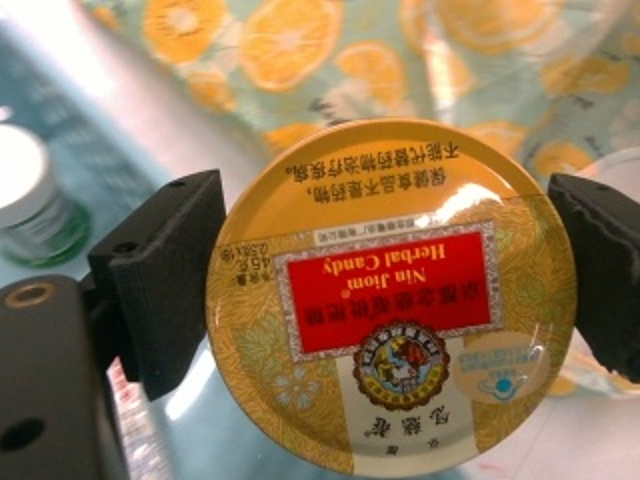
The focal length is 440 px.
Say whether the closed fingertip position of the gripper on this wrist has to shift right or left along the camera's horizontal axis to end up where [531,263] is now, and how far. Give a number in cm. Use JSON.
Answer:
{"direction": "right", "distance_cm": 2.6}

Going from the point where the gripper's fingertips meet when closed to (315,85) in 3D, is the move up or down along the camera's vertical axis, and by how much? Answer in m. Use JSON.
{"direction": "up", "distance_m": 0.091}

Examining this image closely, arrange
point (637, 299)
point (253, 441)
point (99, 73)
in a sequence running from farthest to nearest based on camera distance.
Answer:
point (99, 73)
point (253, 441)
point (637, 299)

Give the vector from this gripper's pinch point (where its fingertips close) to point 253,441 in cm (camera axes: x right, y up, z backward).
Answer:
(-4.1, -9.0, -8.0)

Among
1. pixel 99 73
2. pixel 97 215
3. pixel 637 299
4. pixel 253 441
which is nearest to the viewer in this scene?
pixel 637 299

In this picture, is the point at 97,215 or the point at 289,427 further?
the point at 97,215

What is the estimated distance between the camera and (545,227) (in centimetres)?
7.7

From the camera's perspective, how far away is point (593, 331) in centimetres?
8.2

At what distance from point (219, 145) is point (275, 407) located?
0.193 metres

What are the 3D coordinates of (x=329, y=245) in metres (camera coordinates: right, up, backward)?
(0.002, -0.001, -0.079)

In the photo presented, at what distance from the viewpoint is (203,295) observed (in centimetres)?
9.2

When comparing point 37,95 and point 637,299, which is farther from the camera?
point 37,95

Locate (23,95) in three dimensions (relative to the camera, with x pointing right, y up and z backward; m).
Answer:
(-0.142, 0.070, -0.219)

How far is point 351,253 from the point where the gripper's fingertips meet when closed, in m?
0.030

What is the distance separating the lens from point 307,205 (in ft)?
0.258

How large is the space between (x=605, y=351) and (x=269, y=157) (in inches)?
7.71

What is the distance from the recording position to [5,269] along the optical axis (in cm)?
21.0

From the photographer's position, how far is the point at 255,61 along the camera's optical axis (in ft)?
0.885

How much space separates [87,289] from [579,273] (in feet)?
0.304

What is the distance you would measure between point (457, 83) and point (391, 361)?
24.6 centimetres

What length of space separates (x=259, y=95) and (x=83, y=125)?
0.373 feet

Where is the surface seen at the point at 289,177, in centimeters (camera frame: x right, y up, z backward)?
(-0.5, 1.1, -7.9)

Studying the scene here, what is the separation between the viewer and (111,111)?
0.838 feet

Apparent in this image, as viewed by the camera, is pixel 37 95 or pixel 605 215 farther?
pixel 37 95

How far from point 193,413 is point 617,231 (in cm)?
17.5

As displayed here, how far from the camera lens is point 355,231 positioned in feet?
0.257

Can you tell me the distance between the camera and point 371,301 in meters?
0.080
